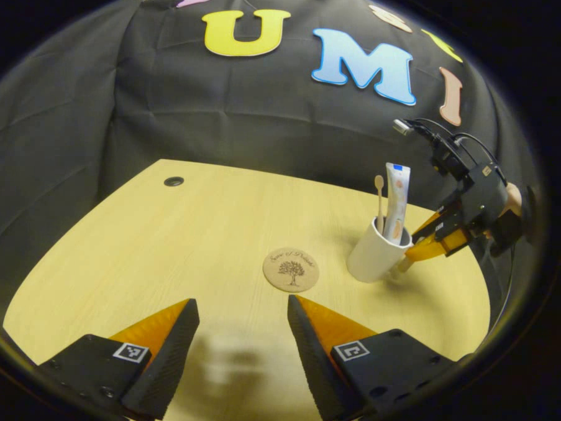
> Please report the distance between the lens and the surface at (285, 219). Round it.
Maybe 49 cm.
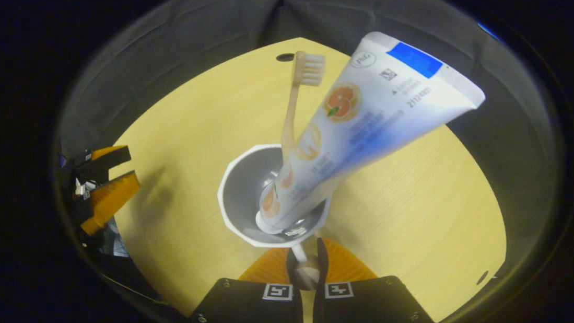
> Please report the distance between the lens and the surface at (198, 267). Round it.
Maybe 18 cm.
